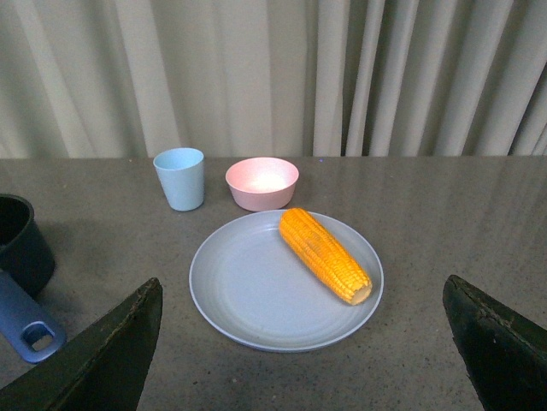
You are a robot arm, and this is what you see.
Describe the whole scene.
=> A cob of yellow corn lies on a light grey plate on a brownish-grey surface, with a light blue cup and a pink bowl behind it. A dark pot with a blue handle is partly visible at the left edge, and a pale curtain hangs in the background. Two dark gripper fingers reach in from the lower left and lower right.
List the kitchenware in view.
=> Plate, light blue cup, pink bowl, dark pot with a blue handle
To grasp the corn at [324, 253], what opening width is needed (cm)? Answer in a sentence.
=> To fit around the corn at [324, 253], the fingers should spread 4.7 centimetres.
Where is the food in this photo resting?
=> The corn is resting on the round grey plate.
